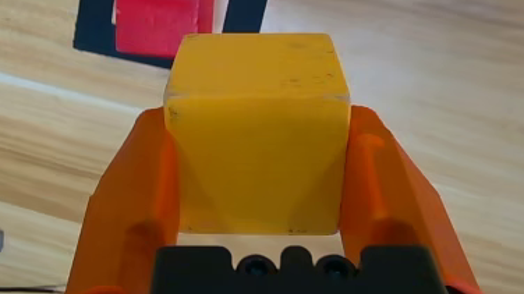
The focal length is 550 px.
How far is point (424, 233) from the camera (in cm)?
9.6
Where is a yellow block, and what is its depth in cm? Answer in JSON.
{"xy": [257, 102], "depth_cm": 12.3}
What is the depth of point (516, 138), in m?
0.294
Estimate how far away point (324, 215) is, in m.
0.136
